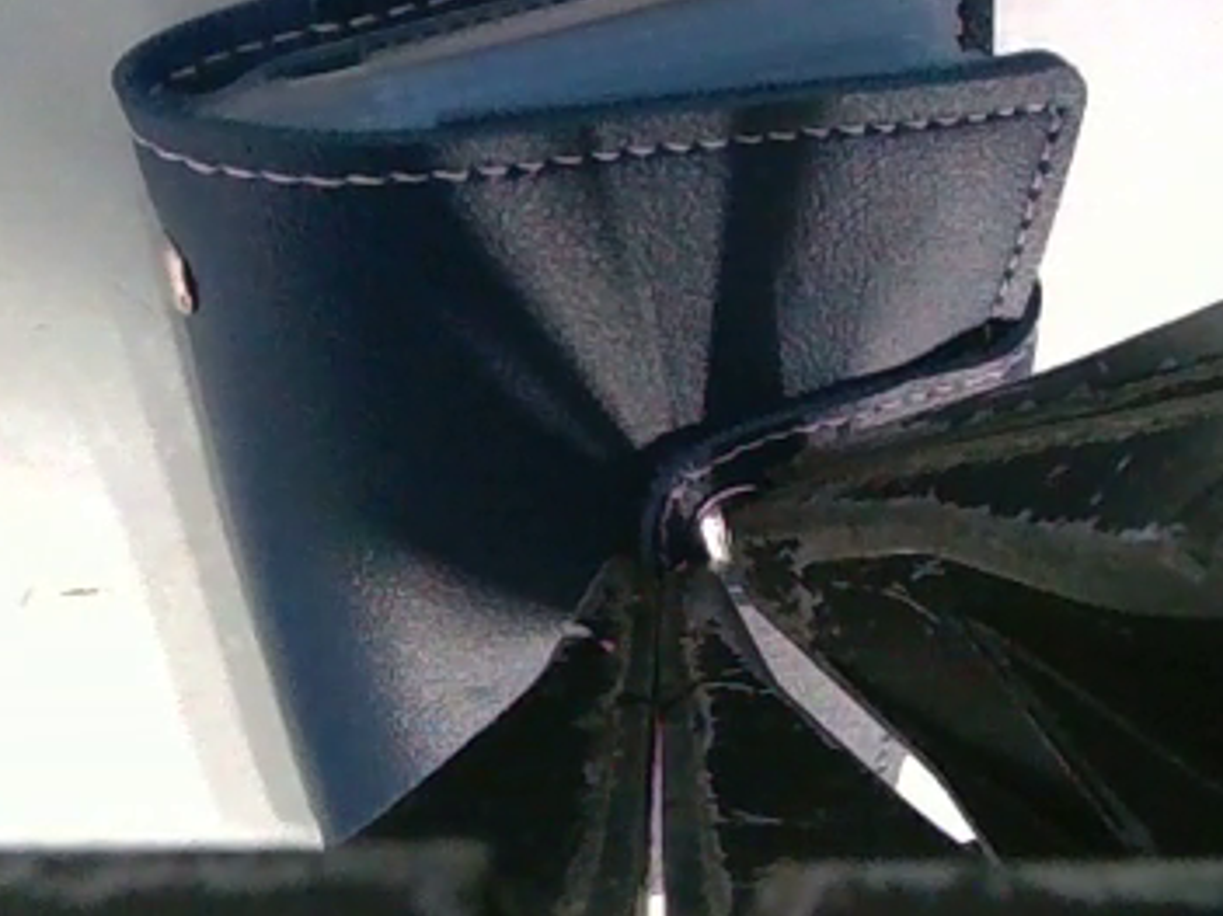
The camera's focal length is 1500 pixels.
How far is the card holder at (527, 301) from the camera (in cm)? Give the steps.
Actual size ≈ 7.7 cm
Edge pixels: (210, 444), (1058, 190)
Size in pixels = √((1058 - 210)² + (444 - 190)²) = 885 px
Depth = focal length · actual size / size in pixels = 1500 · 7.7 / 885 = 13.1 cm
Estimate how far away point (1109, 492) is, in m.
0.09
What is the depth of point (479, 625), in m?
0.14
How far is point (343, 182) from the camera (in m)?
0.11
